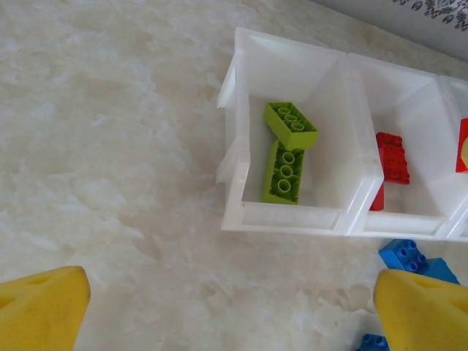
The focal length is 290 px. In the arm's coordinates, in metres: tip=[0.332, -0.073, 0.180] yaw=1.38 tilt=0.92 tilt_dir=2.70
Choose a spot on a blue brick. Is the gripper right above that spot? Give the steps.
Blue brick: pixel (400, 255)
Going straight down, the gripper lands at: (169, 297)
Offset right in the picture: about 0.225 m
Offset up in the picture: about 0.042 m
Picture right, in the arm's axes = (cos(yaw), sin(yaw)) = (cos(1.38), sin(1.38)) = (0.190, 0.982)
Picture up, in the arm's axes = (-sin(yaw), cos(yaw)) = (-0.982, 0.190)
Move = offset right * picture right + offset up * picture up = 0.225 * (0.190, 0.982) + 0.042 * (-0.982, 0.190) = (0.002, 0.229) m
Goal = tip + move = (0.332, -0.073) + (0.002, 0.229) = (0.334, 0.156) m
Length of the move = sqrt(0.002^2 + 0.229^2) = 0.229 m
Lined up (within 0.02 m)? 0.229 >= 0.02, so no
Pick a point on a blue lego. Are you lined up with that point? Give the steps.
Blue lego: pixel (373, 340)
Going straight down, the gripper lands at: (169, 297)
Offset right in the picture: about 0.182 m
Offset up in the picture: about -0.033 m
Picture right, in the arm's axes = (cos(yaw), sin(yaw)) = (cos(1.38), sin(1.38)) = (0.190, 0.982)
Picture up, in the arm's axes = (-sin(yaw), cos(yaw)) = (-0.982, 0.190)
Move = offset right * picture right + offset up * picture up = 0.182 * (0.190, 0.982) + (-0.033) * (-0.982, 0.190) = (0.067, 0.172) m
Goal = tip + move = (0.332, -0.073) + (0.067, 0.172) = (0.399, 0.099) m
Length of the move = sqrt(0.067^2 + 0.172^2) = 0.185 m
Lined up (within 0.02 m)? 0.185 >= 0.02, so no
